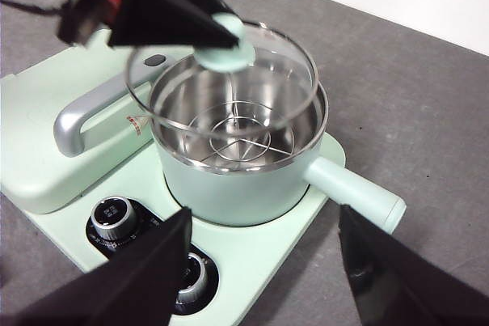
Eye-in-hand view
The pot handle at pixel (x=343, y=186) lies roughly 7in from the fingertips.
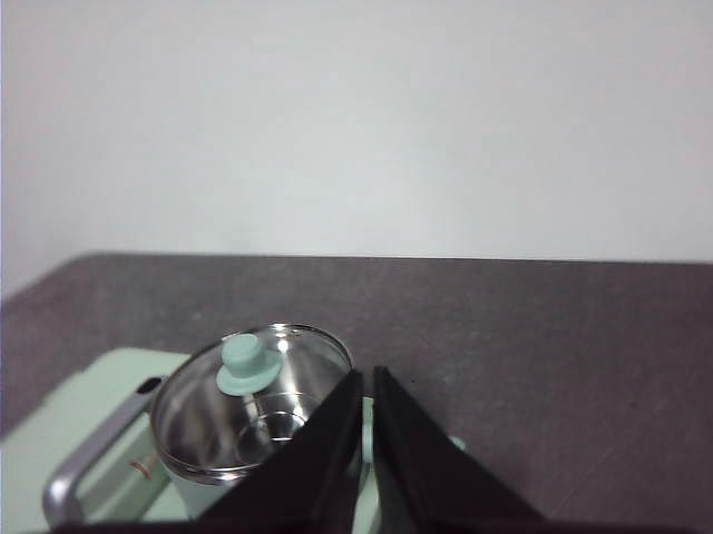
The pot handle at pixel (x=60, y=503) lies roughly 14in from the fingertips.
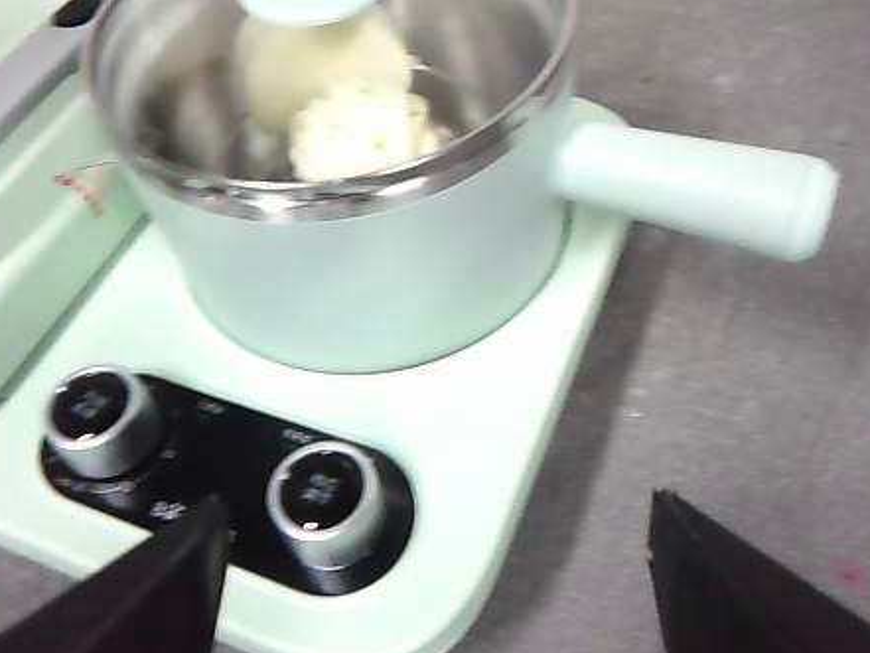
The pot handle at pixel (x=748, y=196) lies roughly 7in from the fingertips.
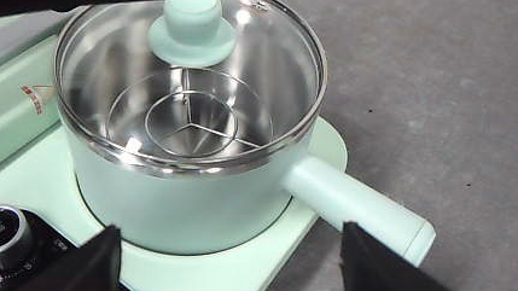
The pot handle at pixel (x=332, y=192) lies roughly 7in from the fingertips.
